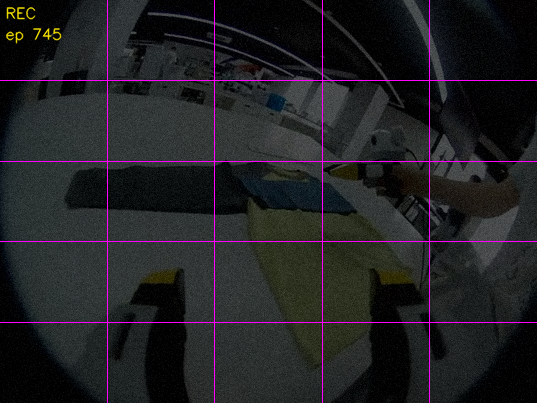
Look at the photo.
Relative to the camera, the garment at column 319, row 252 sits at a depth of 0.27 metres.
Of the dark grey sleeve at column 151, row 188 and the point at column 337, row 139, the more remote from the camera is the point at column 337, row 139.
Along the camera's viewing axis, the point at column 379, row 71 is 2.63 metres out.
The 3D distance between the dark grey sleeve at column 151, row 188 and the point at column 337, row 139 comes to 3.10 metres.
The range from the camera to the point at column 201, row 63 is 4.21 metres.
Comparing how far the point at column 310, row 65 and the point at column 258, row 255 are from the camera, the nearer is the point at column 258, row 255.
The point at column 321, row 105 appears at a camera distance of 5.48 metres.
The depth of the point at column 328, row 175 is 0.66 metres.
